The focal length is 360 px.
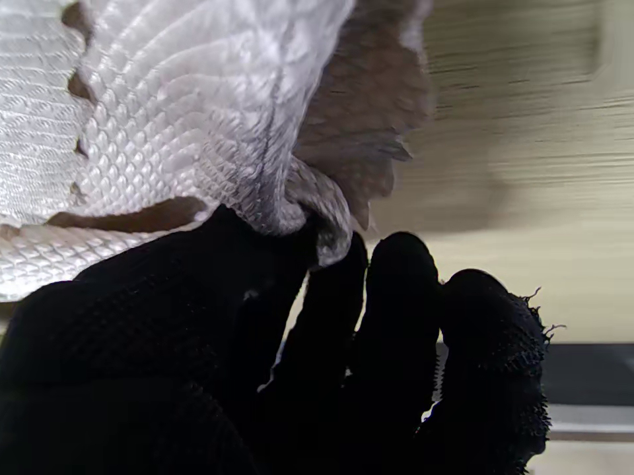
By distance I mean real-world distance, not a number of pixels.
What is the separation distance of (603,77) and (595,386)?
26.31 inches

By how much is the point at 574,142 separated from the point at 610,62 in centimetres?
2.8

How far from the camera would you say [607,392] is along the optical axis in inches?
23.32

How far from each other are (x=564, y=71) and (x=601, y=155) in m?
0.04

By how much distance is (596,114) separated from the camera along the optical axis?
0.09 meters

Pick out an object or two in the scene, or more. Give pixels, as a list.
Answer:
- cloth (151, 119)

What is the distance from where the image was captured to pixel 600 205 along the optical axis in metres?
0.14

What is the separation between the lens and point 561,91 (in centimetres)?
8.5

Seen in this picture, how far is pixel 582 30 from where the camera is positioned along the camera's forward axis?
71 mm

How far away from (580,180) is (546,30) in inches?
2.63

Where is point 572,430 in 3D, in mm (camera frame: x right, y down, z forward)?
(363, 278, 568)

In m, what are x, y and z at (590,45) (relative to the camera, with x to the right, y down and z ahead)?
(0.049, -0.035, 0.074)

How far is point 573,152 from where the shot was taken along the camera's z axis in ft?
0.35

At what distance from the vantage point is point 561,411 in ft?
1.89

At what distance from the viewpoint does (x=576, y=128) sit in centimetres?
9.7
